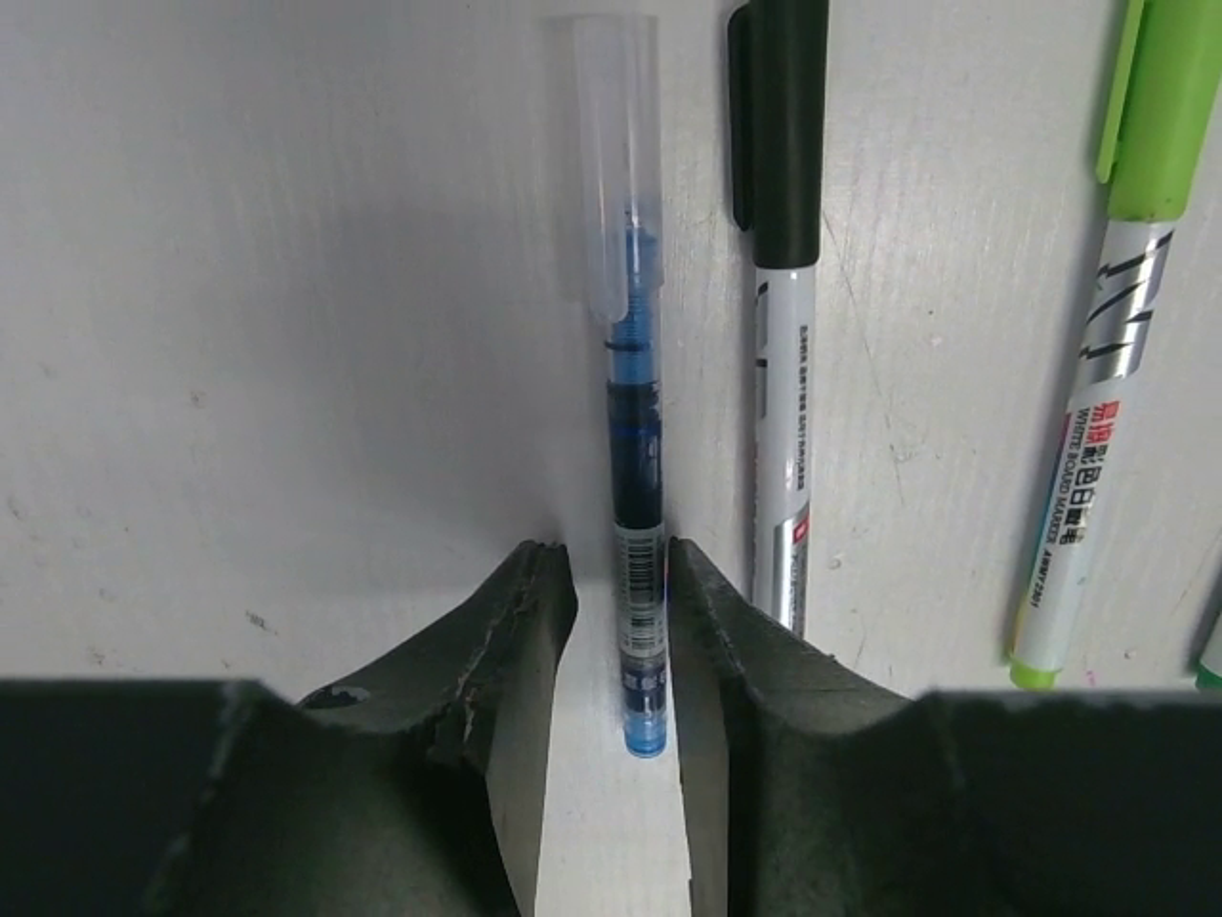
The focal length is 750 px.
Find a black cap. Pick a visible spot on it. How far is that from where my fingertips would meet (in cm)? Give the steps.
Where the fingertips would meet: at (612, 557), depth ~ 14.9 cm
Black cap: at (778, 37), depth ~ 10.9 cm
Ahead = object depth - fingertip depth = 10.9 - 14.9 = -4.0 cm
Right of the fingertips ~ 2.4 cm
Down from the fingertips ~ -8.1 cm
Straight-line distance = sqrt(ahead**2 + right**2 + down**2) = sqrt((-4.0)**2 + 2.4**2 + (-8.1)**2) = 9.3 cm
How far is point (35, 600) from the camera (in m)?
0.147
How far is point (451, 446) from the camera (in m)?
0.140
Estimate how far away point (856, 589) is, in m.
0.159
